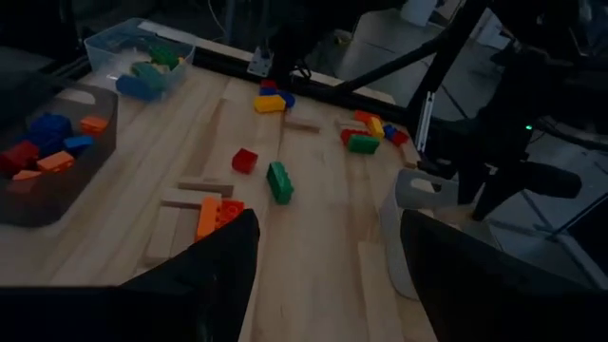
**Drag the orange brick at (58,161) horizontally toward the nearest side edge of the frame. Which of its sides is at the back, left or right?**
right

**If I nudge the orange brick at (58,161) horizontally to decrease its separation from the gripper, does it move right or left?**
right

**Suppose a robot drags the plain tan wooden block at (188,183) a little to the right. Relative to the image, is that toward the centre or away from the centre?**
toward the centre

